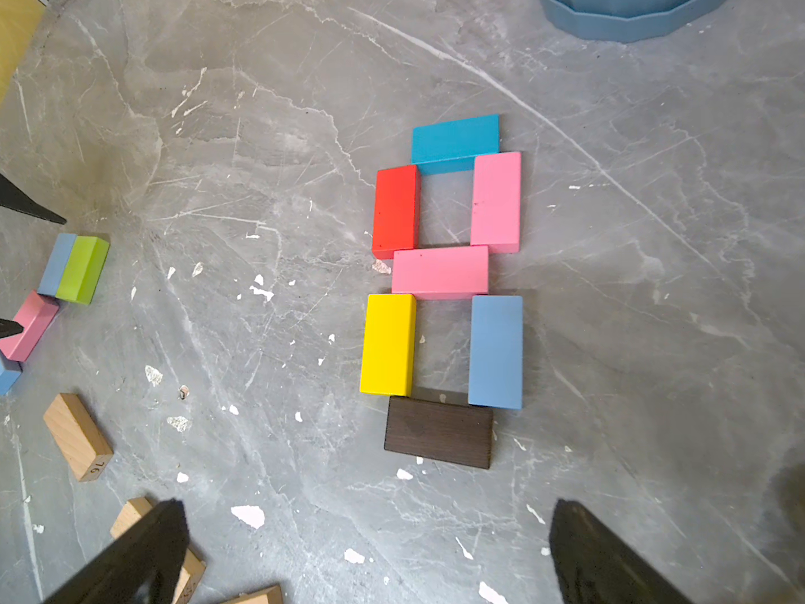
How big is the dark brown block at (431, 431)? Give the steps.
Physical size ≈ 5.8 cm
Edges: (386, 425), (492, 439)
Size in the image = √((492 − 386)² + (439 − 425)²) = 107 px
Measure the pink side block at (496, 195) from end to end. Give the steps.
Physical size ≈ 6.2 cm
Edges: (494, 253), (498, 153)
Size in the image = √((498 − 494)² + (253 − 153)²) = 100 px
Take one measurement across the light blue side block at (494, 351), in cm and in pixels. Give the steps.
Physical size ≈ 2.8 cm
Edges: (470, 351), (522, 352)
Size in the image = √((522 − 470)² + (352 − 351)²) = 52 px
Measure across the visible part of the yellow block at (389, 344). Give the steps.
Physical size ≈ 3.2 cm
Edges: (364, 342), (414, 346)
Size in the image = √((414 − 364)² + (346 − 342)²) = 50 px
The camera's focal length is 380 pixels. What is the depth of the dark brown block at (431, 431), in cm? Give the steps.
Depth = focal length × physical size ÷ size in the image = 380 × 5.8 ÷ 107 = 20.6 cm
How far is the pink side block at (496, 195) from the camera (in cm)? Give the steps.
Depth = focal length × physical size ÷ size in the image = 380 × 6.2 ÷ 100 = 23.6 cm
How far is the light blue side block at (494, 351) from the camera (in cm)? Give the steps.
Depth = focal length × physical size ÷ size in the image = 380 × 2.8 ÷ 52 = 20.5 cm
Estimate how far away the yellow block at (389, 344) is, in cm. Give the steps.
Depth = focal length × physical size ÷ size in the image = 380 × 3.2 ÷ 50 = 24.3 cm
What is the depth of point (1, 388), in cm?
35.6
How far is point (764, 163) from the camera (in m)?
0.210
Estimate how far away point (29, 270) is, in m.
0.403
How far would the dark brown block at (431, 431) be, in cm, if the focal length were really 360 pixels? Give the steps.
Depth = focal length × physical size ÷ size in the image = 360 × 5.8 ÷ 107 = 19.5 cm
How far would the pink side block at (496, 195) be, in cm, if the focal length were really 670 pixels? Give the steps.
Depth = focal length × physical size ÷ size in the image = 670 × 6.2 ÷ 100 = 41.5 cm
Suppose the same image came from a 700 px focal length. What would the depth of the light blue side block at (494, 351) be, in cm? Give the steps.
Depth = focal length × physical size ÷ size in the image = 700 × 2.8 ÷ 52 = 37.7 cm
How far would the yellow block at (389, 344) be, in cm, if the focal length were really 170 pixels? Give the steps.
Depth = focal length × physical size ÷ size in the image = 170 × 3.2 ÷ 50 = 10.9 cm
